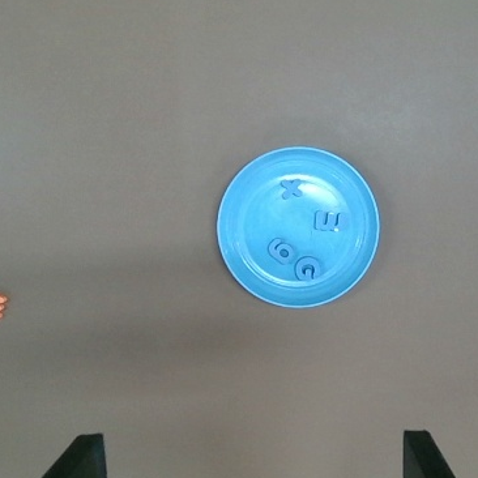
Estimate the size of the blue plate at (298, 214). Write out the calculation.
Actual size: about 19.8 cm
Opposite edges: (217, 227), (379, 227)
Size in the image = 379 - 217 = 162 px
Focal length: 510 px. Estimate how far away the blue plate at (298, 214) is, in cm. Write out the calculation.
Distance = focal length * actual size / size in the image = 510 * 19.8 / 162 = 62.3 cm
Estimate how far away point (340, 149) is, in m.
0.627
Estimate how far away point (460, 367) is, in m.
0.668
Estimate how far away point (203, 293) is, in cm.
65.5
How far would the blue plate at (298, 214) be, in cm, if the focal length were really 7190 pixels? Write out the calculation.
Distance = focal length * actual size / size in the image = 7190 * 19.8 / 162 = 878.8 cm
